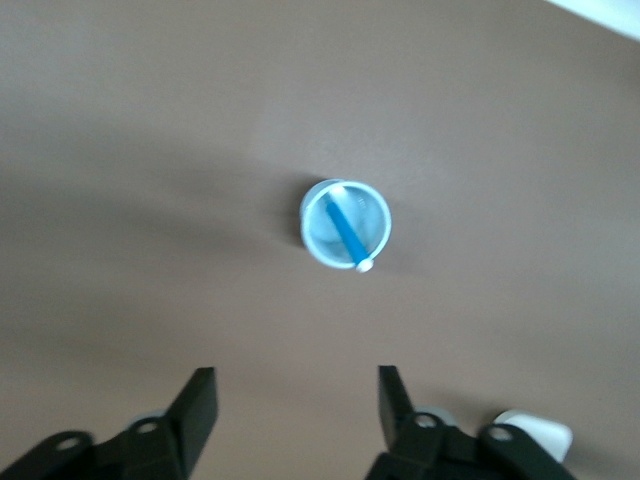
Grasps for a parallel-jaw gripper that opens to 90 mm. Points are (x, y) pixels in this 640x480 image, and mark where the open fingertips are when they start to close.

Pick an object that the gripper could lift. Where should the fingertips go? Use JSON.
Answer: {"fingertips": [[305, 253], [325, 174]]}

